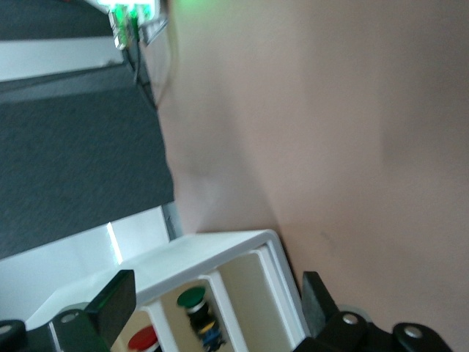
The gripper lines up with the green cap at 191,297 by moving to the left.
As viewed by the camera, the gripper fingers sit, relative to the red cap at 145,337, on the right.
